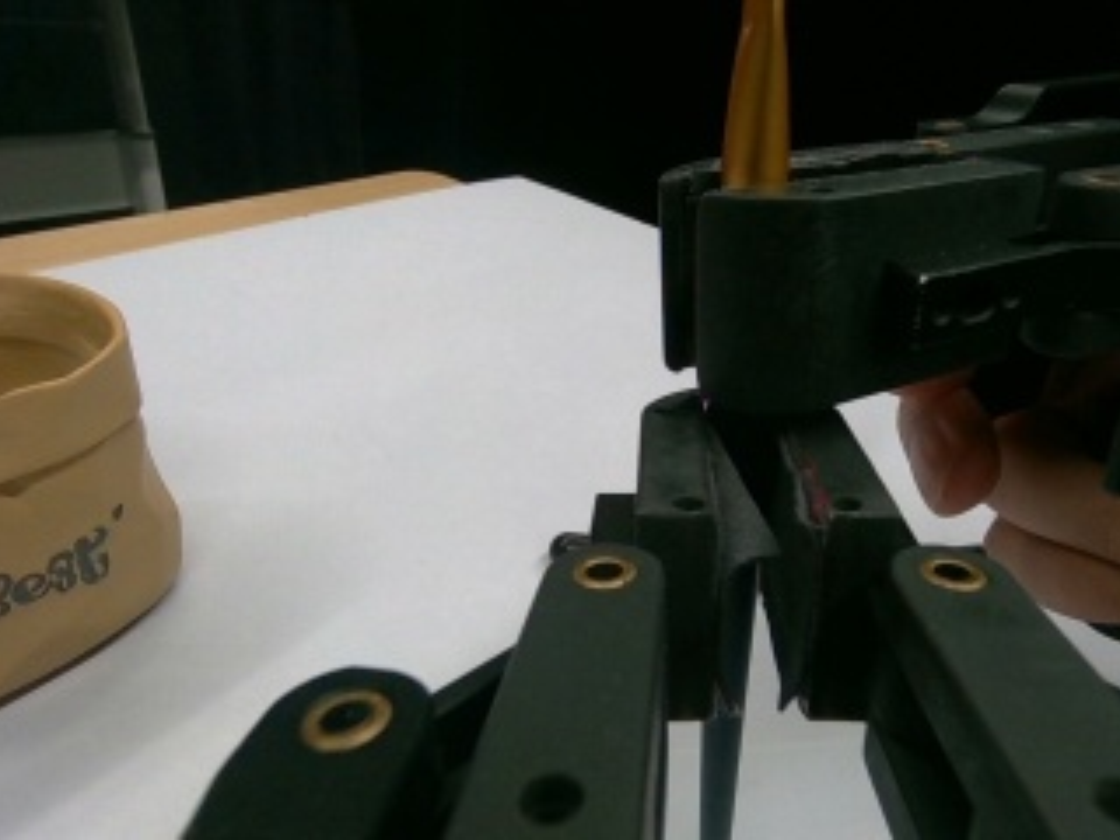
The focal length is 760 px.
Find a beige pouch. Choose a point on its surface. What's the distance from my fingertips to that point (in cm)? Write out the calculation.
Where the fingertips would meet: at (724, 471), depth ≈ 11.4 cm
Beige pouch: at (22, 509), depth ≈ 15.8 cm
Forward = object depth - fingertip depth = 15.8 - 11.4 = 4.4 cm
Right of the fingertips ≈ -14.3 cm
Down from the fingertips ≈ 1.1 cm
Total distance = √(forward² + right² + down²) = √(4.4² + (-14.3)² + 1.1²) = 15.0 cm
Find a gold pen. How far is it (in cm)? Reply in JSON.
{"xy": [757, 96], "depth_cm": 8.7}
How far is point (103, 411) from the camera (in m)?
0.167
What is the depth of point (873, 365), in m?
0.086
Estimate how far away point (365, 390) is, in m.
0.311
